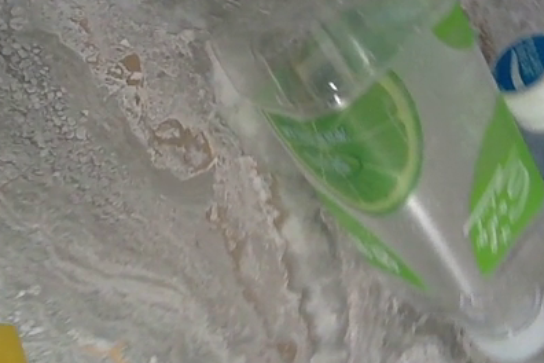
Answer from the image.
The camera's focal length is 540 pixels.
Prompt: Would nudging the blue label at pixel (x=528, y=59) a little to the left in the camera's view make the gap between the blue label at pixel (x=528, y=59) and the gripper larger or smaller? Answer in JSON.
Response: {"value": "smaller"}

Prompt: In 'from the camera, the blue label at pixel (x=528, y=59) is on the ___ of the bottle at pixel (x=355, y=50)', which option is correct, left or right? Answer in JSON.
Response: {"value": "right"}

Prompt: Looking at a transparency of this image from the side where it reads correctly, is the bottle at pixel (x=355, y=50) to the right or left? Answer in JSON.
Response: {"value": "right"}

